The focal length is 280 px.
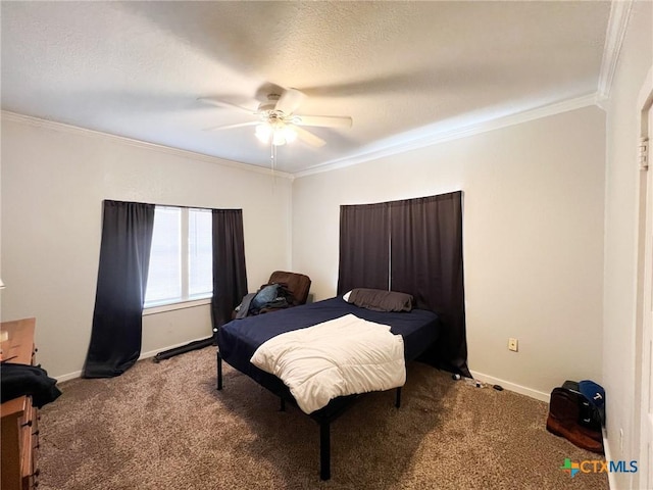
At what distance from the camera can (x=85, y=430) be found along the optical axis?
2029 mm

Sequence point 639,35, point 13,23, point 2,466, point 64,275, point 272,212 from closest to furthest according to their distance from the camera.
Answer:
1. point 2,466
2. point 639,35
3. point 13,23
4. point 64,275
5. point 272,212

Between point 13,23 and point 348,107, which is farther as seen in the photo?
point 348,107

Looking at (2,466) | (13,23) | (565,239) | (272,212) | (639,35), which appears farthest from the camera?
(272,212)

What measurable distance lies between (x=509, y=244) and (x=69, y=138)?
4344 mm

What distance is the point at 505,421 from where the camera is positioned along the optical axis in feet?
6.95

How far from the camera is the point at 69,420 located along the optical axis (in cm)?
213

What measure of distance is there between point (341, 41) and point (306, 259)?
3237 mm

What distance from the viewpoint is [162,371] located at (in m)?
2.94

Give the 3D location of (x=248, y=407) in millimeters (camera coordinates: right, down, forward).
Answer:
(-647, 1349, 2295)

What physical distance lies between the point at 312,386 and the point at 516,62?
235 cm

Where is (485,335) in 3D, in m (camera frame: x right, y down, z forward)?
(1.55, 0.88, 2.70)

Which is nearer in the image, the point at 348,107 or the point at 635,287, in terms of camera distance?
the point at 635,287

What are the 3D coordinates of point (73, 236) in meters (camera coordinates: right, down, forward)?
(-2.53, -0.09, 2.77)

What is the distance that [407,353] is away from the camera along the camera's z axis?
2258 millimetres

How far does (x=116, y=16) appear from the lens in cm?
139

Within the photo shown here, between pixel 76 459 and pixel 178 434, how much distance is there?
22.6 inches

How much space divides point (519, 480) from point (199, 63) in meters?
3.16

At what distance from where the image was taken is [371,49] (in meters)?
1.63

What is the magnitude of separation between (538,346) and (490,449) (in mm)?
1065

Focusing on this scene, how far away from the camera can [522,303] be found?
248 centimetres

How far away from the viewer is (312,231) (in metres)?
4.37
